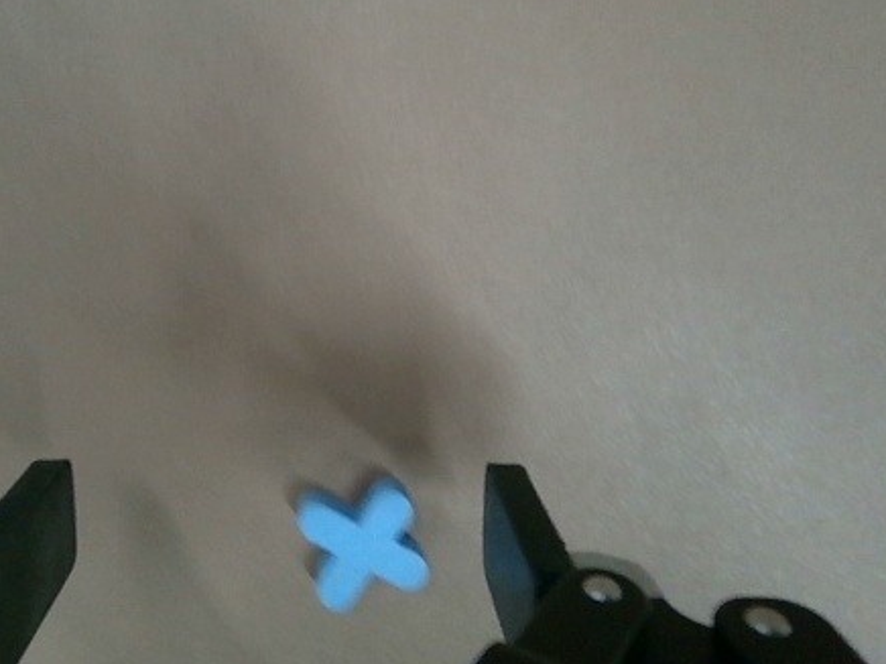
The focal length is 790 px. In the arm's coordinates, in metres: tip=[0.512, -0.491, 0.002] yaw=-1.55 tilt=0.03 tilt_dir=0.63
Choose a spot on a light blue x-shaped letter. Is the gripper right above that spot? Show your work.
Light blue x-shaped letter: pixel (362, 545)
Where the gripper would land: (281, 499)
Error right in the image ≈ 0.018 m
Error up in the image ≈ -0.007 m
Image right, in the arm's axes = (cos(yaw), sin(yaw)) = (cos(-1.55), sin(-1.55)) = (0.021, -1.000)
Image up, in the arm's axes = (-sin(yaw), cos(yaw)) = (1.000, 0.021)
Move = error right × image right + error up × image up = 0.018 × (0.021, -1.000) + (-0.007) × (1.000, 0.021) = (-0.007, -0.018) m
Goal = tip + move = (0.512, -0.491) + (-0.007, -0.018) = (0.505, -0.509) m
Distance to move = √((-0.007)² + (-0.018)²) = 0.019 m
Lined up (within 0.02 m)? 0.019 < 0.02, so yes
